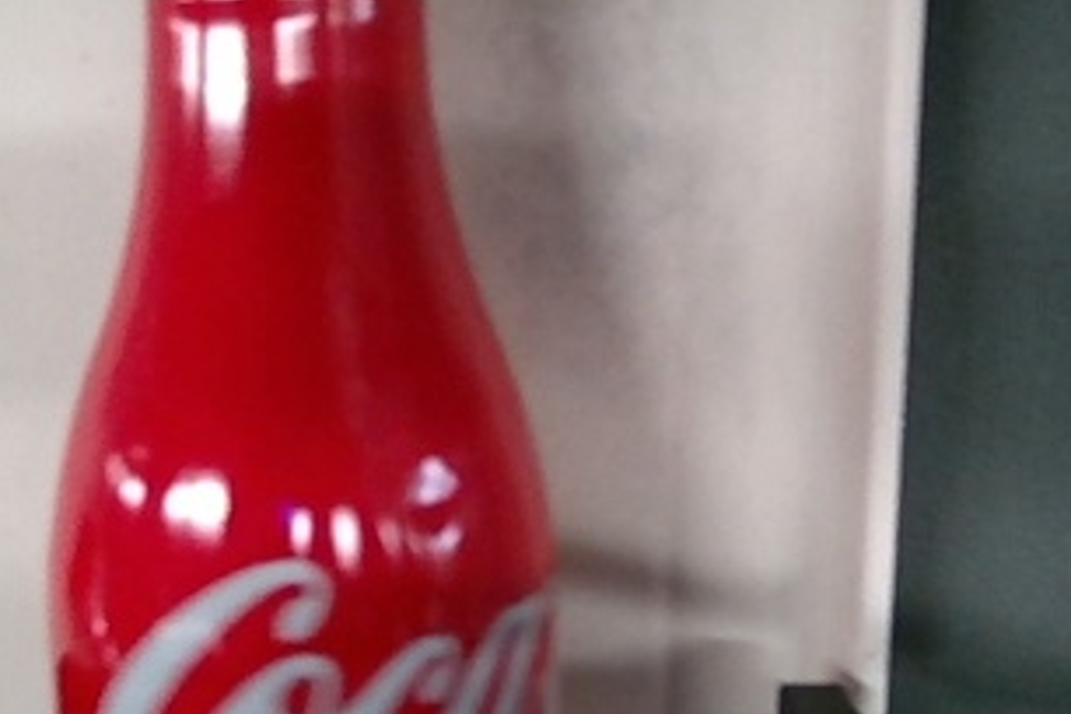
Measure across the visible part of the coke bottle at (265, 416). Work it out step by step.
True size ≈ 4.4 cm
Edge pixels: (78, 416), (523, 416)
Size in the image = 523 - 78 = 445 px
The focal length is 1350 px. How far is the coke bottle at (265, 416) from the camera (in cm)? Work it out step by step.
Depth = focal length * true size / size in the image = 1350 * 4.4 / 445 = 13.3 cm
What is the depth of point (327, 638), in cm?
12.3
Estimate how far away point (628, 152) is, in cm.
16.0
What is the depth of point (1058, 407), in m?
0.153
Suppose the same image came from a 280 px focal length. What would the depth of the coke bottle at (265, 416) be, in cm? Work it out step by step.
Depth = focal length * true size / size in the image = 280 * 4.4 / 445 = 2.8 cm
